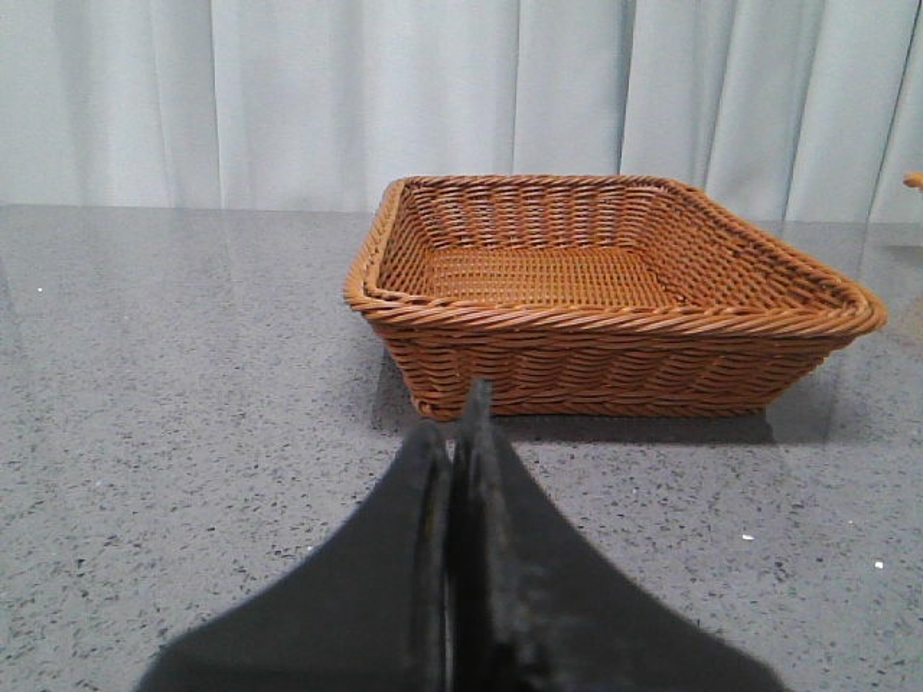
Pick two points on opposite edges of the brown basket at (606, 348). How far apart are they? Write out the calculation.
Real size ≈ 23.8 cm
Opposite edges: (345, 299), (870, 292)
Apparent size = sqrt((870 - 345)^2 + (299 - 292)^2) = 525 px
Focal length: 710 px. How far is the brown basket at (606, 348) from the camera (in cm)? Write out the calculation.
Depth = focal length * real size / apparent size = 710 * 23.8 / 525 = 32.2 cm
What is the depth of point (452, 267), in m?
0.55
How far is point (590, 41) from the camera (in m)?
0.72
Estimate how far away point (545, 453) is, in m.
0.31
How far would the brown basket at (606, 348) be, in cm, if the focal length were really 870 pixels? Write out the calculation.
Depth = focal length * real size / apparent size = 870 * 23.8 / 525 = 39.4 cm
